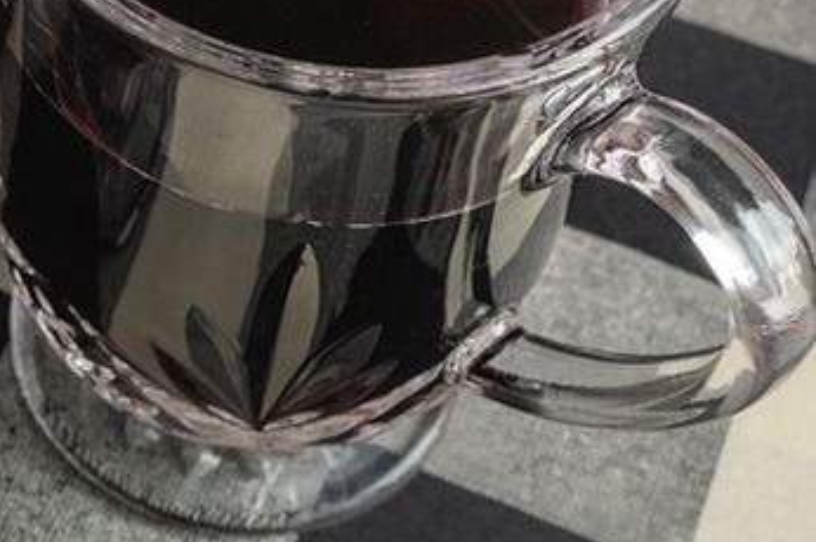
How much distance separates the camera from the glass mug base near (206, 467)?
approx. 42.6cm
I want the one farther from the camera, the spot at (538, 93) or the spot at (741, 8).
the spot at (741, 8)
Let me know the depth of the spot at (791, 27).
approx. 46.4cm
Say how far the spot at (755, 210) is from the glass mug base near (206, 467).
approx. 8.7cm
